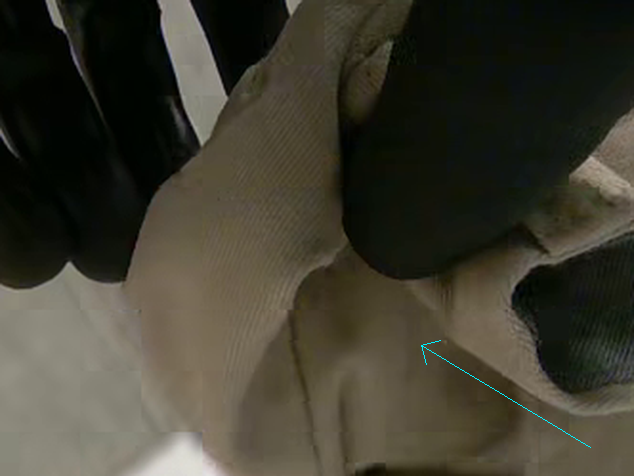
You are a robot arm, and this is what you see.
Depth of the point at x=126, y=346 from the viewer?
Its depth is about 64.8 cm.
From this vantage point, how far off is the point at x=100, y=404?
Around 63.4 cm.
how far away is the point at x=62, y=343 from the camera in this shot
It's roughly 61.7 cm from the lens.
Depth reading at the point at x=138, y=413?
About 65.6 cm from the camera.
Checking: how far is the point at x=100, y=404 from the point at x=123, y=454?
About 5.7 cm apart.
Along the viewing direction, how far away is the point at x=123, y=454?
Close to 65.7 cm.
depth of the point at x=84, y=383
About 62.6 cm.
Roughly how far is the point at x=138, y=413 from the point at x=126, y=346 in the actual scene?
Roughly 6.3 cm in a straight line.
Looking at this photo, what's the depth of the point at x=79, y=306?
Looks like 62.3 cm.
